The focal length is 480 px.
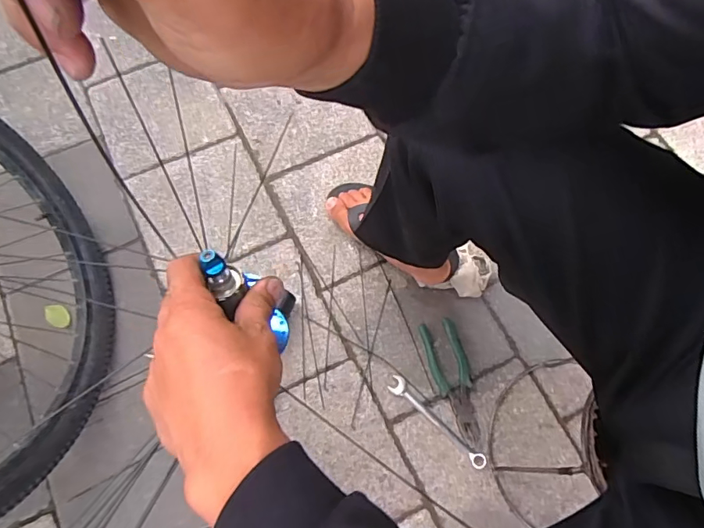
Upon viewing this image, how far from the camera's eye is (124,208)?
88.2 cm

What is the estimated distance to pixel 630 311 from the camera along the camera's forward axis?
1.326 ft

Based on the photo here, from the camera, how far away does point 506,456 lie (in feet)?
2.50

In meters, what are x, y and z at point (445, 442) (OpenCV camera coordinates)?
(0.148, 0.282, 0.766)

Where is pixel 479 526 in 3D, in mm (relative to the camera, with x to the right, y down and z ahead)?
(190, 392, 725)

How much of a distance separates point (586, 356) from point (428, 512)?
0.40m

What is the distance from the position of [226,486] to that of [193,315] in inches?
4.28

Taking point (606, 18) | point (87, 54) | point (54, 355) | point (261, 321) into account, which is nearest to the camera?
point (87, 54)

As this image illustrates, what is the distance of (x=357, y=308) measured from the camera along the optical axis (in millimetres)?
848

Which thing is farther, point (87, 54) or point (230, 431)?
point (230, 431)

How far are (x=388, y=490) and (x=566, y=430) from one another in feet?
0.98

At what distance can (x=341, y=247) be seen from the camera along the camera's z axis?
894mm

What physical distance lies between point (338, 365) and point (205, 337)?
522 millimetres

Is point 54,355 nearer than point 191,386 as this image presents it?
No

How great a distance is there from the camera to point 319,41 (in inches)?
6.90

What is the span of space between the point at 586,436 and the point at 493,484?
0.884 ft

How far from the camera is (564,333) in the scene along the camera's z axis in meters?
0.48

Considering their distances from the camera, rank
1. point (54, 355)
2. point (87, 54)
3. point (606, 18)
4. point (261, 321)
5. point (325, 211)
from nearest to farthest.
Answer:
point (87, 54)
point (606, 18)
point (261, 321)
point (54, 355)
point (325, 211)

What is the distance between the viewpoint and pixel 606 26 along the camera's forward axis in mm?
278

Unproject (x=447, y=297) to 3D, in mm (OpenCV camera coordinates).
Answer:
(168, 60, 853)

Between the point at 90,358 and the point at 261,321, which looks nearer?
the point at 261,321

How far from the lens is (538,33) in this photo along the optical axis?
0.852ft

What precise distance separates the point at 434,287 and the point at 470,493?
33.1 centimetres
